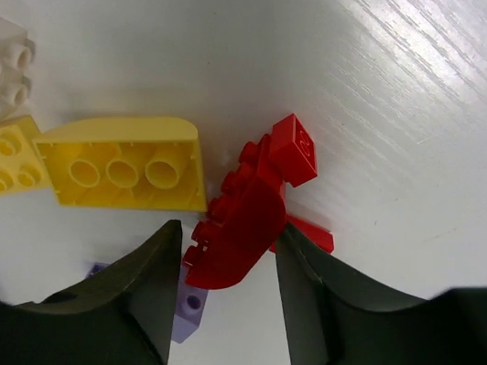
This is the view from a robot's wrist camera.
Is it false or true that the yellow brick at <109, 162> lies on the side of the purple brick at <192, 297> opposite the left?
false
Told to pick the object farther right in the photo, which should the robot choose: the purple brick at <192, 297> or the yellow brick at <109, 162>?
the purple brick
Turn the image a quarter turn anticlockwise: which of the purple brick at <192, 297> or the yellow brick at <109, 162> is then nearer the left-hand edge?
the yellow brick
